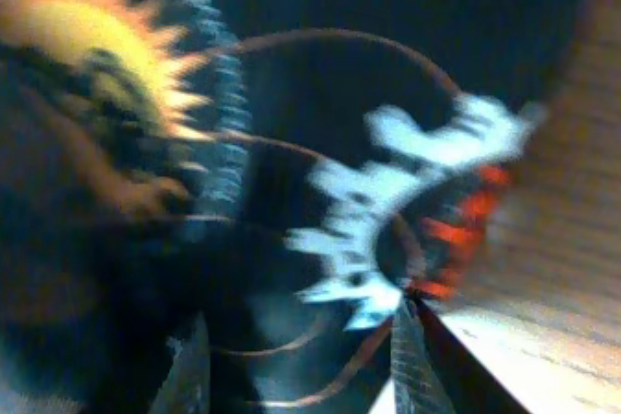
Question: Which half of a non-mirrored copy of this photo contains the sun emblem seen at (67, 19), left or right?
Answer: Left.

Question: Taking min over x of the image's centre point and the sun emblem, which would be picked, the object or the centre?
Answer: The object.

